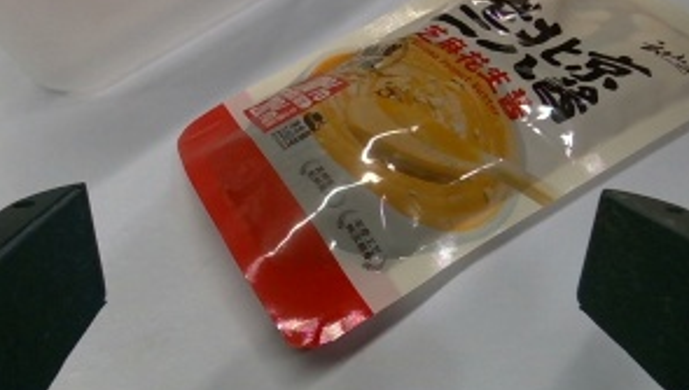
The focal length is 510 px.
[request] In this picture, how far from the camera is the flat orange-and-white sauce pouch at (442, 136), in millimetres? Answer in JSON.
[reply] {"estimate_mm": 142}
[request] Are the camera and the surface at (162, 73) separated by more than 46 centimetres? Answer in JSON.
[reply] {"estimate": false}
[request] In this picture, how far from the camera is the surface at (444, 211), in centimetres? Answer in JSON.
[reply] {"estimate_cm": 13.5}
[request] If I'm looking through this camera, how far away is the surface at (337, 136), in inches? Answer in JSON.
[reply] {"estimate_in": 5.6}
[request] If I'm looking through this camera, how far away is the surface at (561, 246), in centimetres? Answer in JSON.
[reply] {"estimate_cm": 14.1}
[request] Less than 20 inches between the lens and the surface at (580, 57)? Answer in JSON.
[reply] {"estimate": true}
